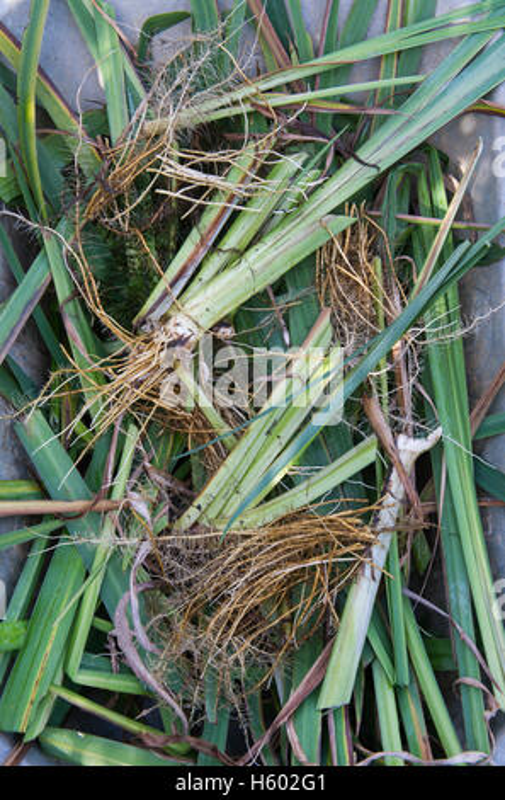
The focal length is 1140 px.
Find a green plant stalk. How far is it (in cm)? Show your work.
Location: (444, 494)
Edges: (434, 157), (470, 744)
Span in the image = √((470 − 434)² + (744 − 157)²) = 588 px
Real span ≈ 33.0 cm
Depth = focal length × real span / span in the image = 1140 × 33.0 / 588 = 64.0 cm
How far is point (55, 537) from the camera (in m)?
0.645
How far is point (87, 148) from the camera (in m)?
0.662
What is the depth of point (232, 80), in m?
0.664
